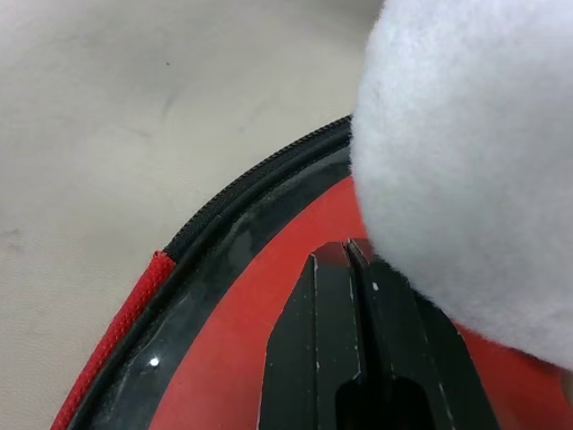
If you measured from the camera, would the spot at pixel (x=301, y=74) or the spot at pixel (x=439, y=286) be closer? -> The spot at pixel (x=439, y=286)
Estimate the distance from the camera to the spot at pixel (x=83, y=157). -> 14.5 centimeters
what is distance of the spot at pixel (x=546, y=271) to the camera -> 5.6 centimeters
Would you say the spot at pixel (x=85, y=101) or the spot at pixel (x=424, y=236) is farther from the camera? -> The spot at pixel (x=85, y=101)
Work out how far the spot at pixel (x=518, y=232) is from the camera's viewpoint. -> 5.6 centimeters
